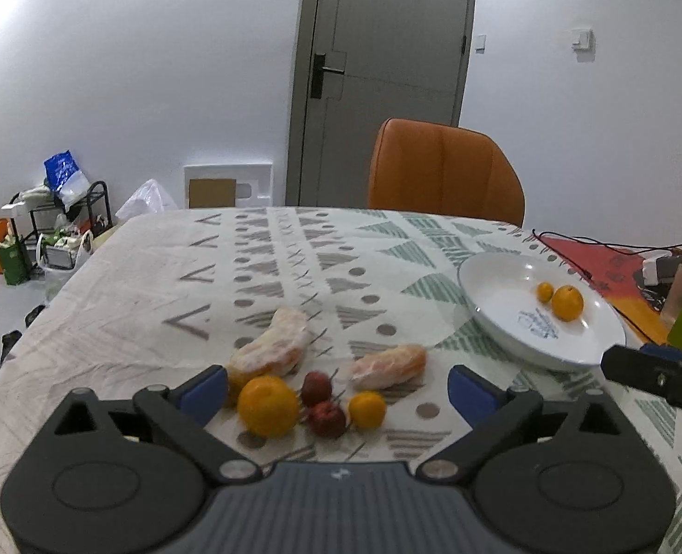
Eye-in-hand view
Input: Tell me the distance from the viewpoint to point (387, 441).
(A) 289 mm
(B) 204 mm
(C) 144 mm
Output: B
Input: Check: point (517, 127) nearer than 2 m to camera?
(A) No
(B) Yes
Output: B
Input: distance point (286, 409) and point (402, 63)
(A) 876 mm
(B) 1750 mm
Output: B
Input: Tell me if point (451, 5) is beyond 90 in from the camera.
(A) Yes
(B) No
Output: B
